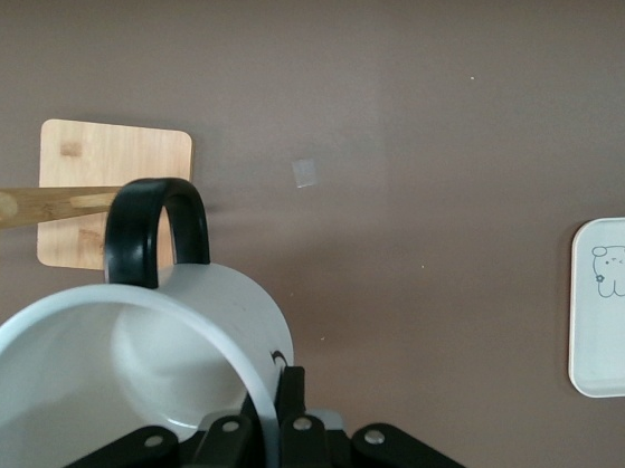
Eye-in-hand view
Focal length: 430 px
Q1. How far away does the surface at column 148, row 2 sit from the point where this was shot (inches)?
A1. approximately 18.0 inches

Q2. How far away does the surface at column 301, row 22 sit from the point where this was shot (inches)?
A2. approximately 18.5 inches

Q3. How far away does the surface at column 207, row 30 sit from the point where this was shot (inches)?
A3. approximately 18.2 inches

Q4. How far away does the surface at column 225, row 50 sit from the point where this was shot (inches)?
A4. approximately 18.4 inches

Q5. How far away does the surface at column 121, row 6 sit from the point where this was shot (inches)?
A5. approximately 17.9 inches

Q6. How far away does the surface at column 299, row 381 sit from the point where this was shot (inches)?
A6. approximately 5.8 inches

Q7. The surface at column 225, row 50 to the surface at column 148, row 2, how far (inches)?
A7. approximately 3.8 inches

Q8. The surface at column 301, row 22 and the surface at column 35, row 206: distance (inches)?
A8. approximately 12.9 inches

